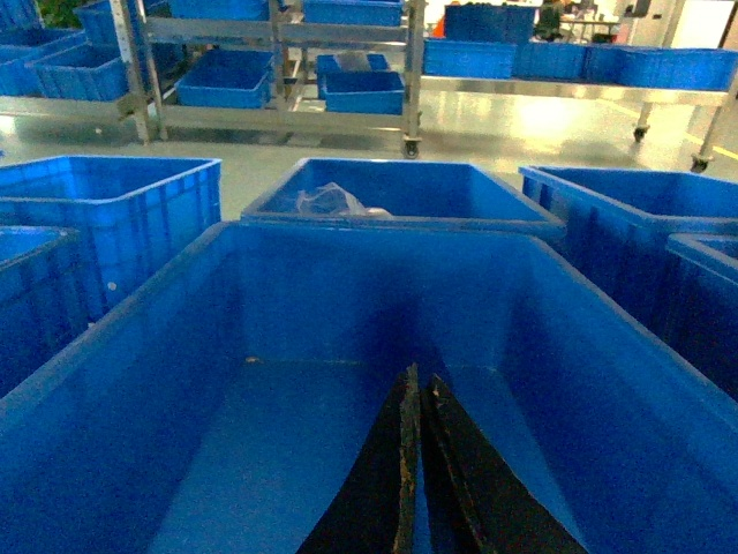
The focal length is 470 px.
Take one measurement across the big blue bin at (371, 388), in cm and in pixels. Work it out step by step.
Actual size ≈ 32.7 cm
Opposite edges: (16, 388), (716, 388)
Size in the image = 716 - 16 = 700 px
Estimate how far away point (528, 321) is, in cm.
44.3
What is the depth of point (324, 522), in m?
0.063
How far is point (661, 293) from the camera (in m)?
0.504
